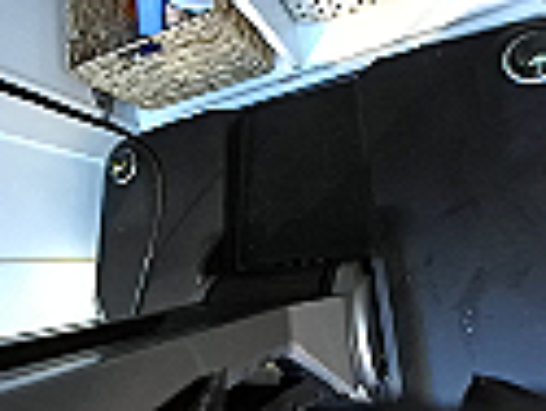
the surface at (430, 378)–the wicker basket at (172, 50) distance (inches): 23.1
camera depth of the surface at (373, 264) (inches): 14.3
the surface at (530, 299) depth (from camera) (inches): 13.2
